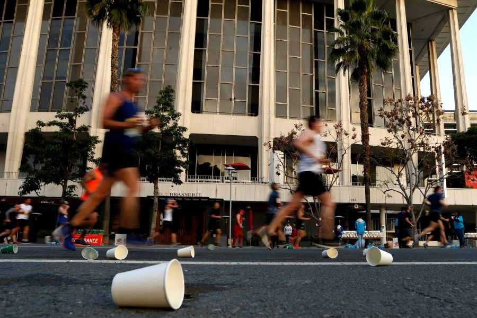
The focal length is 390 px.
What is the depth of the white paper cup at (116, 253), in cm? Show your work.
Edge pixels: (106, 252), (127, 252)
Actual span ≈ 38.7 cm
Span in the image = 127 − 106 = 21 px
Depth = focal length × actual span ÷ span in the image = 390 × 38.7 ÷ 21 = 718.7 cm
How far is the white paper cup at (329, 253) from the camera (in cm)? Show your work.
Edge pixels: (321, 253), (338, 253)
Actual span ≈ 34.9 cm
Span in the image = 338 − 321 = 17 px
Depth = focal length × actual span ÷ span in the image = 390 × 34.9 ÷ 17 = 800.6 cm
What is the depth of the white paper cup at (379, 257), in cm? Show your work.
Edge pixels: (365, 256), (392, 256)
Actual span ≈ 40.1 cm
Span in the image = 392 − 365 = 27 px
Depth = focal length × actual span ÷ span in the image = 390 × 40.1 ÷ 27 = 579.2 cm
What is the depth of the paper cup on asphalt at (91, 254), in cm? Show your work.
Edge pixels: (81, 253), (98, 253)
Actual span ≈ 30.9 cm
Span in the image = 98 − 81 = 17 px
Depth = focal length × actual span ÷ span in the image = 390 × 30.9 ÷ 17 = 708.9 cm
